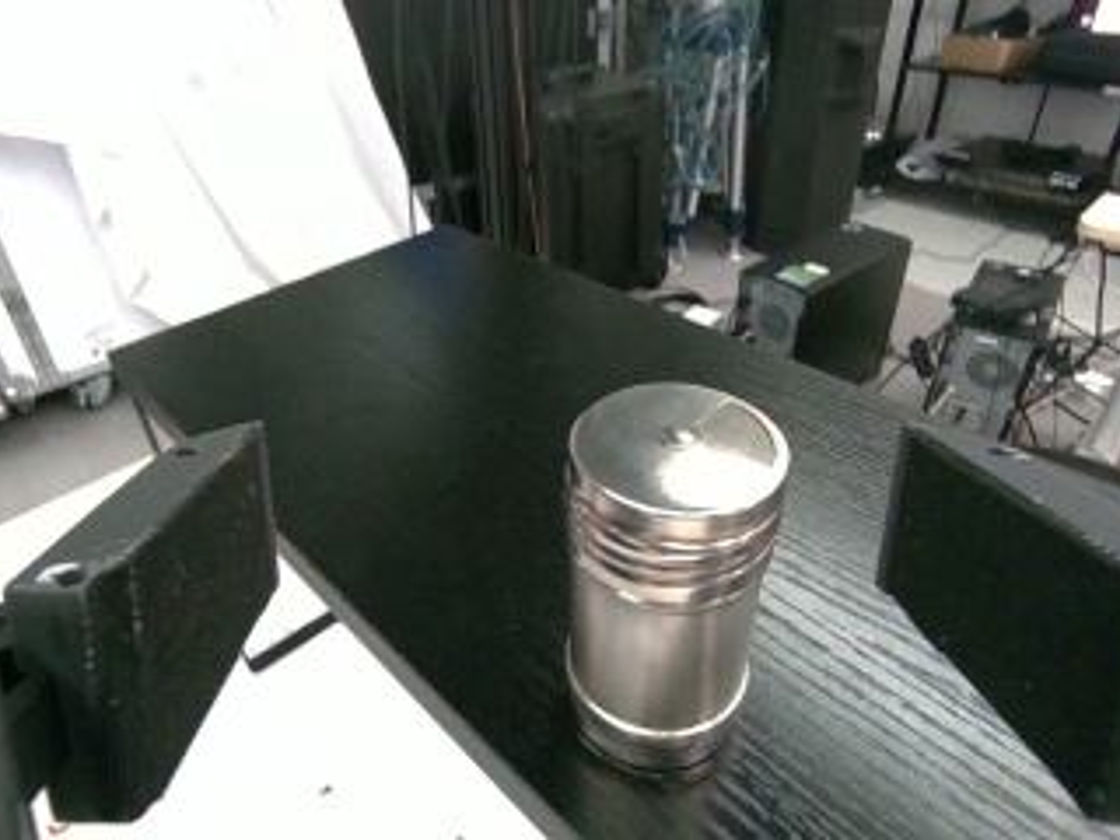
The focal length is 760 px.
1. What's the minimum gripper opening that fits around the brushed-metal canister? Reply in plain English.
roughly 35 millimetres
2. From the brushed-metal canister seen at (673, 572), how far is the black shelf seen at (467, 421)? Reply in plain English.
162 millimetres
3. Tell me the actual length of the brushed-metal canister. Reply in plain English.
88 millimetres, roughly.
